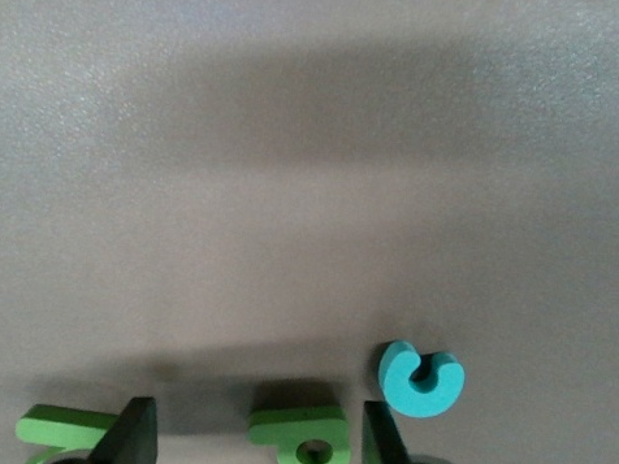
Query: What's the camera depth reading for the green letter seen at (x=301, y=437) (inches)?
Result: 6.2 inches, roughly.
Query: If you measured straight from the green letter seen at (x=301, y=437) to the point at (x=540, y=113) with a ruler, what would you get (inches)?
Result: My estimate is 4.7 inches.
Query: Please report the distance between the lens and the point at (x=540, y=113). Use inches.
Result: 5.7 inches.
Query: The point at (x=44, y=389) or the point at (x=103, y=55): which one is farther away from the camera?
Result: Farther: the point at (x=44, y=389)
Query: What distance separates the point at (x=103, y=55) from the point at (x=347, y=425) (inches)?
Result: It's about 5.1 inches.
